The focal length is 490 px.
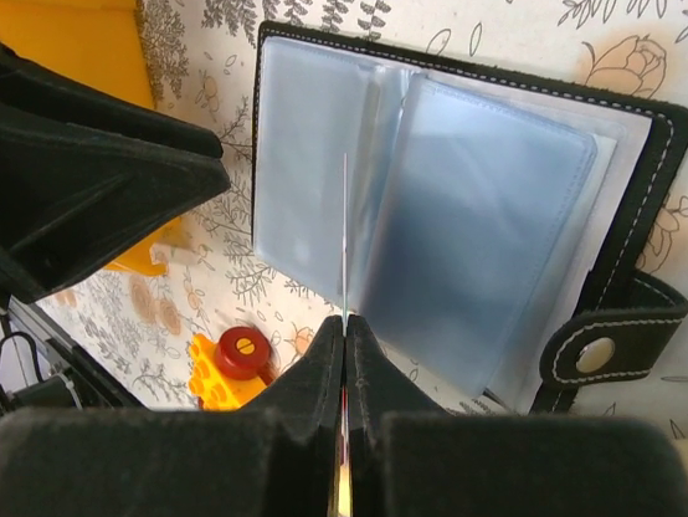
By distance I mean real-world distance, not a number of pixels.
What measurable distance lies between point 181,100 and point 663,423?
0.25m

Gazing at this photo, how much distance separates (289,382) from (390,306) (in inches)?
3.70

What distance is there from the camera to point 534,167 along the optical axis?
13.1 centimetres

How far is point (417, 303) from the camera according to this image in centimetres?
17.2

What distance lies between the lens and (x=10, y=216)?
0.542 feet

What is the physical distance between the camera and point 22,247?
0.17m

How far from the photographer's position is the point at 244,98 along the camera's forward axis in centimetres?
22.3

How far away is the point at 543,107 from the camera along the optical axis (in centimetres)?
12.8

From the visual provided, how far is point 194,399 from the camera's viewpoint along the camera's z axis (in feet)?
1.15

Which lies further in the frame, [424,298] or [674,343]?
[424,298]

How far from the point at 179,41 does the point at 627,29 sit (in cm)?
20.7

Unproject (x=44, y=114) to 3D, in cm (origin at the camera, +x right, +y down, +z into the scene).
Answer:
(-11.1, -5.3, 18.0)

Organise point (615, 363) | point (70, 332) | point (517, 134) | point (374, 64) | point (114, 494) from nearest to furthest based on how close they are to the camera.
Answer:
1. point (114, 494)
2. point (615, 363)
3. point (517, 134)
4. point (374, 64)
5. point (70, 332)

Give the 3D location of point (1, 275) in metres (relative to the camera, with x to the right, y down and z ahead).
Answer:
(-0.117, 0.006, 0.167)

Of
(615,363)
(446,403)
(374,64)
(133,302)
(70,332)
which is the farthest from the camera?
(70,332)

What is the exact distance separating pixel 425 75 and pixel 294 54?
53mm

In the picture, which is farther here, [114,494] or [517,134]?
[517,134]

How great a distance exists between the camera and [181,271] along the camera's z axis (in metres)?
0.31

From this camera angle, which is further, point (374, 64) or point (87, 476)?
point (374, 64)

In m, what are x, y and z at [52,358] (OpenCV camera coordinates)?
(-0.355, 0.122, 0.592)

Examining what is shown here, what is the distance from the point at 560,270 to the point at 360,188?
0.07m

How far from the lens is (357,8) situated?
16.9cm

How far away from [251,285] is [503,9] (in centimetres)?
17.8
